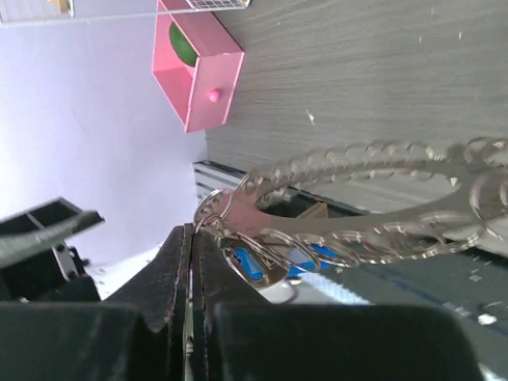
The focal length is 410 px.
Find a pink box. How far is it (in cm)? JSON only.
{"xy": [201, 90], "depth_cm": 61.9}
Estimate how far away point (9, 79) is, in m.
0.683
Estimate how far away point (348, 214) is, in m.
0.479
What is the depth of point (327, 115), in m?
0.469
